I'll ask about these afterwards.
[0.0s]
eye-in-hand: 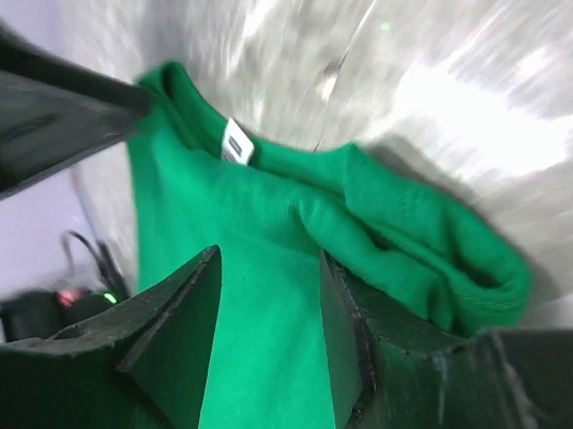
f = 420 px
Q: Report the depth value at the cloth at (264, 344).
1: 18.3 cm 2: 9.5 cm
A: 1: 18.3 cm
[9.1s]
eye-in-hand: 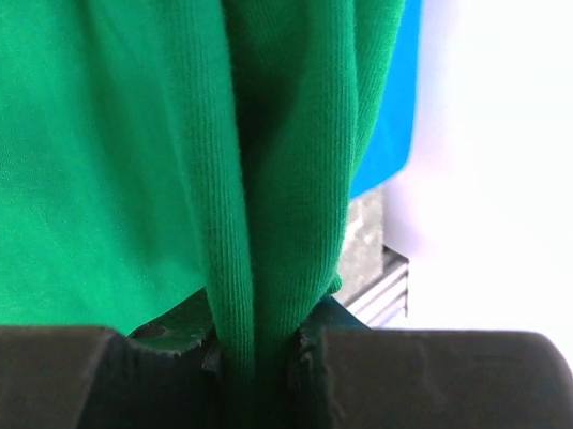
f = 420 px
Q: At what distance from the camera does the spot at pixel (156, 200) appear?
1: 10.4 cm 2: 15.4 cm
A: 2: 15.4 cm
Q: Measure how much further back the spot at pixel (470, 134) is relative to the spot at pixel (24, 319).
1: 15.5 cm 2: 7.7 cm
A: 1: 15.5 cm
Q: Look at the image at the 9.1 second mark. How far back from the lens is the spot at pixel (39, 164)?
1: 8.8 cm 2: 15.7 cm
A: 2: 15.7 cm
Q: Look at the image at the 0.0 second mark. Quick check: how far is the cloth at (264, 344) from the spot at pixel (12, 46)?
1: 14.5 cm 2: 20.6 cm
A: 2: 20.6 cm
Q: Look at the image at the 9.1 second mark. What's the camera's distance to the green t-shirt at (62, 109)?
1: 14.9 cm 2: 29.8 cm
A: 1: 14.9 cm
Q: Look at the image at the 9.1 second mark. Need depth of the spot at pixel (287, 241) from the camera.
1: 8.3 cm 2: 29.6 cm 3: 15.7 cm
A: 1: 8.3 cm
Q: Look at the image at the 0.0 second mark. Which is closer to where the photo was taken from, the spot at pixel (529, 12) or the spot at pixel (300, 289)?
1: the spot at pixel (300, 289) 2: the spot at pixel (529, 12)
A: 2: the spot at pixel (529, 12)
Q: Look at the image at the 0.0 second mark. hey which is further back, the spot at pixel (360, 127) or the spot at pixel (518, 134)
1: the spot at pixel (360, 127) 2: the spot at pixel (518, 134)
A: 1: the spot at pixel (360, 127)
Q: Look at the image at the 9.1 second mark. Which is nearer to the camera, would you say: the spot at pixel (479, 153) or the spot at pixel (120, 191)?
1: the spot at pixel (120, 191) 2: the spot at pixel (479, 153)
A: 1: the spot at pixel (120, 191)
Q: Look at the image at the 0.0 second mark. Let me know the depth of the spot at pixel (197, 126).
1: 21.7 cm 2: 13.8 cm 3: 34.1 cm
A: 1: 21.7 cm
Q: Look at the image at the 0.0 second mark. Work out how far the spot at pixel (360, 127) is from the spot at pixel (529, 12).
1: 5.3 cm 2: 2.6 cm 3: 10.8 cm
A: 1: 5.3 cm
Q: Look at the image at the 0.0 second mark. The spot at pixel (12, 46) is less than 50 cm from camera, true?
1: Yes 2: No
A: 1: Yes
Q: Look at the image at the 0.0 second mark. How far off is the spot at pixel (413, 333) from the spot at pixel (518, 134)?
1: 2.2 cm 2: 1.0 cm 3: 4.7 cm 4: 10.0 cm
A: 3: 4.7 cm
